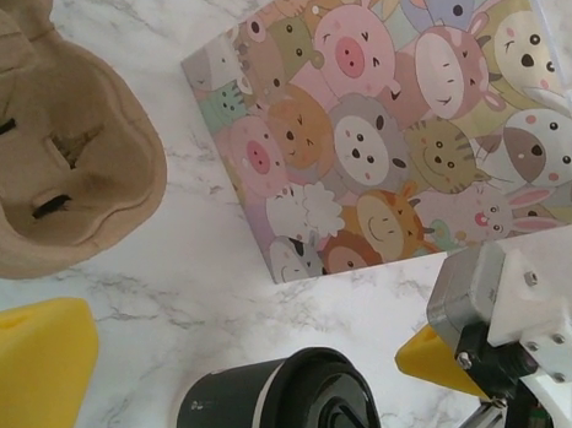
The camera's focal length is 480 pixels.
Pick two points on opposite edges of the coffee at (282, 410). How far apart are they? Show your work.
Actual size ≈ 13.0 cm
Edges: (177, 410), (377, 410)
Size in the image = 377 − 177 = 200 px
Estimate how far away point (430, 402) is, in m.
0.573
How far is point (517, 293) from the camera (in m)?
0.174
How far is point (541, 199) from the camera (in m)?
0.283
